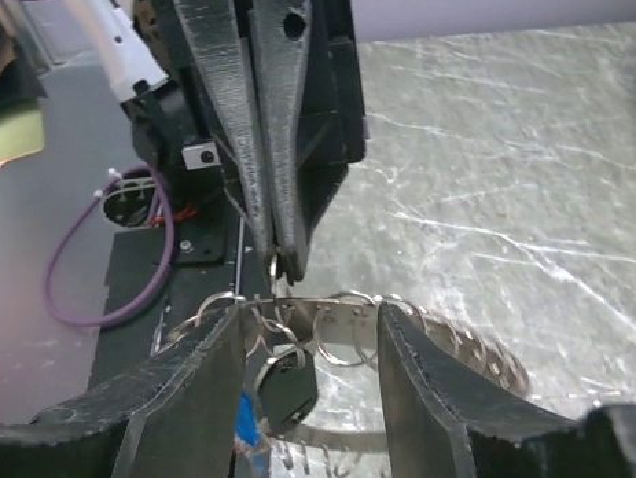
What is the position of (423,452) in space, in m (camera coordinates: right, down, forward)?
(0.015, 0.030, 0.075)

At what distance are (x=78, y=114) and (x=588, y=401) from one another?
25.37 inches

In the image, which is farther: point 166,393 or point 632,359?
point 632,359

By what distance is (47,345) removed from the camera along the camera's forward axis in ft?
1.582

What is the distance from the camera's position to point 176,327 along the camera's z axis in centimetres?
47.8

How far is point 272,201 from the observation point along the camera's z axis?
6.54 inches

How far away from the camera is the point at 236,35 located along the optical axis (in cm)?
17.6

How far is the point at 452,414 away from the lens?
73 mm

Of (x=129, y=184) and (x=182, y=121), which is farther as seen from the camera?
(x=129, y=184)

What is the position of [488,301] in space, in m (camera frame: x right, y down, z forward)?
(0.151, 0.055, 0.473)

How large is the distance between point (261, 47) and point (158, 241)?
395 mm

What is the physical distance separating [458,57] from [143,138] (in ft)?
1.407

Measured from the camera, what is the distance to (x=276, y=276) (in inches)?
6.37

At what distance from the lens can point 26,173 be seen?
2.048 ft

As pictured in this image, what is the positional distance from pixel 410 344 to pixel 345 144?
0.128 meters

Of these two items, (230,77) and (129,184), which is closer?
(230,77)

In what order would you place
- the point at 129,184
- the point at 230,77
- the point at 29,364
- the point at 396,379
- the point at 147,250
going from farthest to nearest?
1. the point at 129,184
2. the point at 147,250
3. the point at 29,364
4. the point at 230,77
5. the point at 396,379

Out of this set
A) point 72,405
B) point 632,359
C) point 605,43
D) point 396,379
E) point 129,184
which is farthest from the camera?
point 605,43

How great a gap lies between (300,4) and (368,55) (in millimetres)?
571

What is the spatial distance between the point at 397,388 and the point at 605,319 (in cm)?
42.0

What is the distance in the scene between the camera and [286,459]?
0.389 m

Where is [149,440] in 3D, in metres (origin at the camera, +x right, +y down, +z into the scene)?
(-0.023, 0.027, 0.072)

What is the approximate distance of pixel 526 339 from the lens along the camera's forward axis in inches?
17.62
